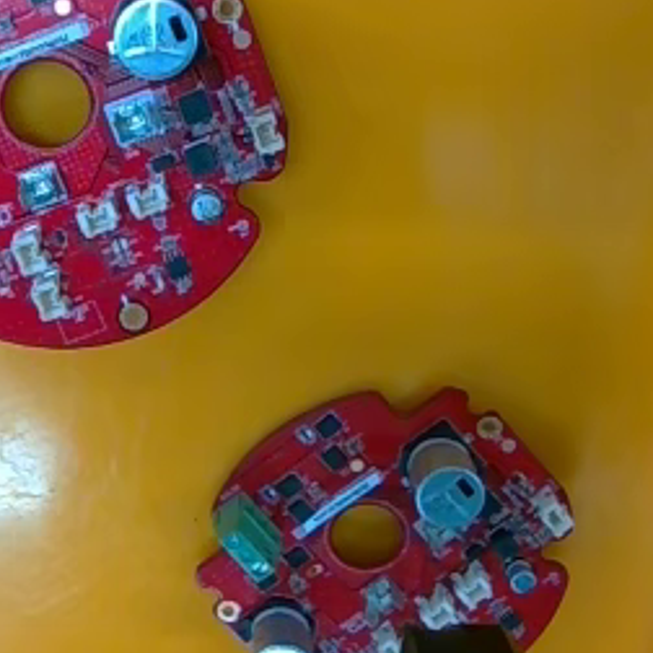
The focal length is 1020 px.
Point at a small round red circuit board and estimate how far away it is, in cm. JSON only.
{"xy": [454, 511], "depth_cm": 23.5}
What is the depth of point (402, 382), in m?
0.250
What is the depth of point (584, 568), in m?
0.274
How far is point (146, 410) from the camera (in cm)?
25.0
